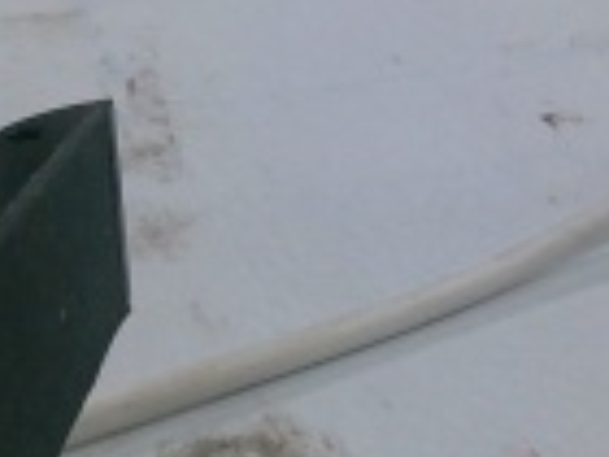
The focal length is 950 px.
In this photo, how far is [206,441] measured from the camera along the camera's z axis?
0.182 m

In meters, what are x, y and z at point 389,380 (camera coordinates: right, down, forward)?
(0.018, 0.031, 0.195)

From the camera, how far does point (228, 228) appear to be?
23.6 cm

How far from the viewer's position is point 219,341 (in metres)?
0.203

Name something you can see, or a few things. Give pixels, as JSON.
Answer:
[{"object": "cord", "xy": [393, 328]}]

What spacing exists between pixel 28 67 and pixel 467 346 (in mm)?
175

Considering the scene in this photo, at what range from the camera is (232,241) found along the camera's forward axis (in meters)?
0.232

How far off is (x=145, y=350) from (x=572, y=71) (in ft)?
0.591

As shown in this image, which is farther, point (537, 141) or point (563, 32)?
point (563, 32)

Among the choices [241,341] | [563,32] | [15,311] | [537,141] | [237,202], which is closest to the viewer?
[15,311]

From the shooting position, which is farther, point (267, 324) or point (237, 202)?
point (237, 202)

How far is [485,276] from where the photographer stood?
0.698ft

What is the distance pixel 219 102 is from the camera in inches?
11.32

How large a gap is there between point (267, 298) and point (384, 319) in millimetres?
29

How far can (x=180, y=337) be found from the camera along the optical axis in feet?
0.672

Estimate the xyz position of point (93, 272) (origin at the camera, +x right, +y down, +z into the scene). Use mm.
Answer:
(-21, 4, 98)

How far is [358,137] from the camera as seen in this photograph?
0.891ft

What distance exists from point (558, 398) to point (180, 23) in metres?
0.199
